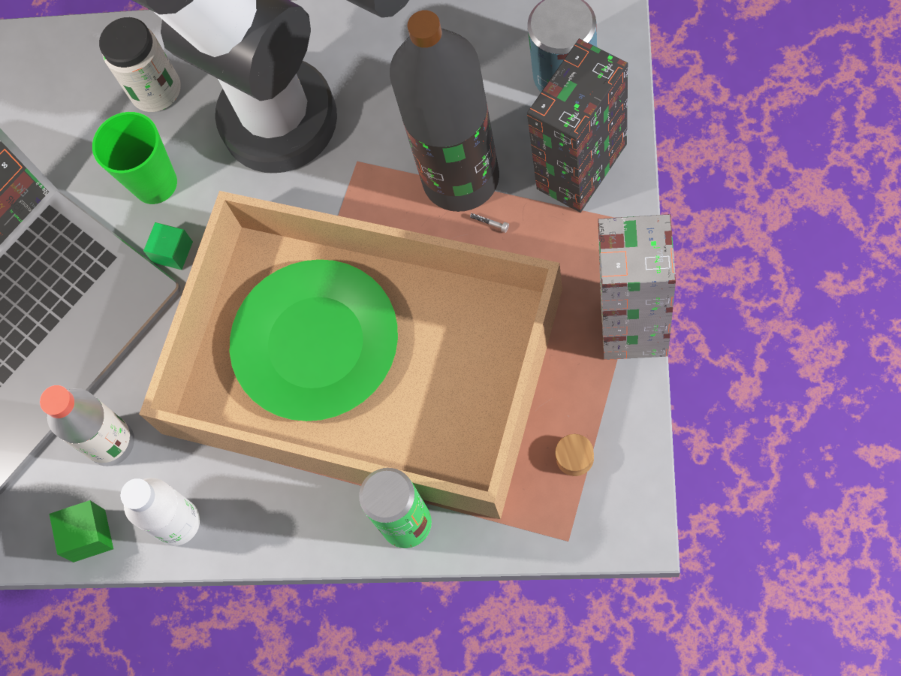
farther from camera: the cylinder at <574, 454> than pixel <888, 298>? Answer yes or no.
no

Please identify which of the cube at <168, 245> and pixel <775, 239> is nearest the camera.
cube at <168, 245>

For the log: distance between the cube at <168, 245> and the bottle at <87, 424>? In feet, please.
0.8

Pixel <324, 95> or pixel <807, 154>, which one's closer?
pixel <324, 95>

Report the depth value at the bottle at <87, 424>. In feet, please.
4.5

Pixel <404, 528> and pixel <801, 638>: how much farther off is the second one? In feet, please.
3.0

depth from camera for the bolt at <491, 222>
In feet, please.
4.9

